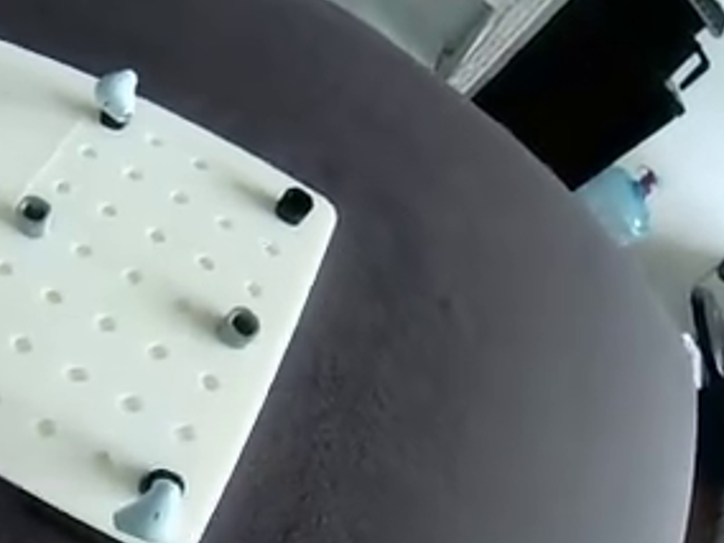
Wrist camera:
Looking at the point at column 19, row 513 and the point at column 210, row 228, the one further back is the point at column 210, row 228.
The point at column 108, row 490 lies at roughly 5.6 inches from the camera.
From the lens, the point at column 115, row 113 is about 6.9 inches away.
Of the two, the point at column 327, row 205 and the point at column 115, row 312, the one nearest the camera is the point at column 115, row 312.
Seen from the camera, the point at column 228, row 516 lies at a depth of 6.5 inches.
